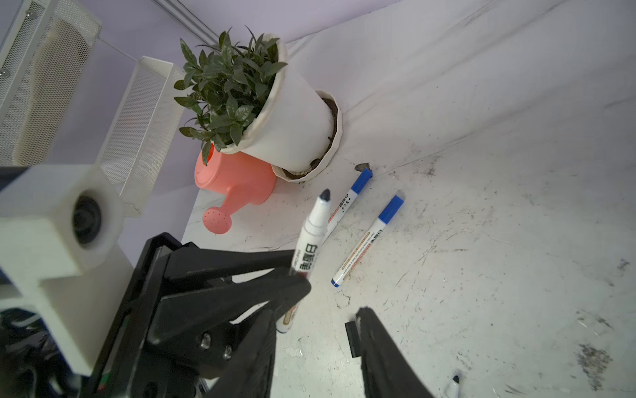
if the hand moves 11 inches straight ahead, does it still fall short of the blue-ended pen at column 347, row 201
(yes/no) no
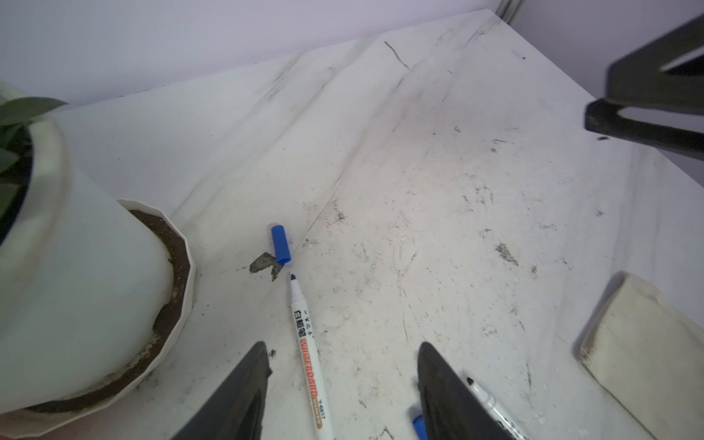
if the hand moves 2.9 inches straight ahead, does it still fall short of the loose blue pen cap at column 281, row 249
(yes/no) yes
